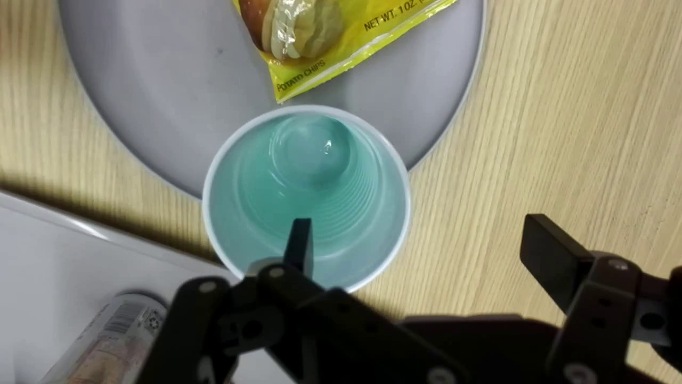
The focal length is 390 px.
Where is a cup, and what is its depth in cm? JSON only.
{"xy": [319, 207], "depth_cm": 25.9}
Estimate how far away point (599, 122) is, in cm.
29.2
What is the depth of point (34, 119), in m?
0.27
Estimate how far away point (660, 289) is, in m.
0.11
